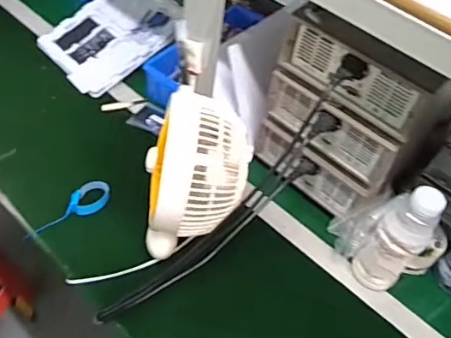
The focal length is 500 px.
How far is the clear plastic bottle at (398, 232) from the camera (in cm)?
73.1
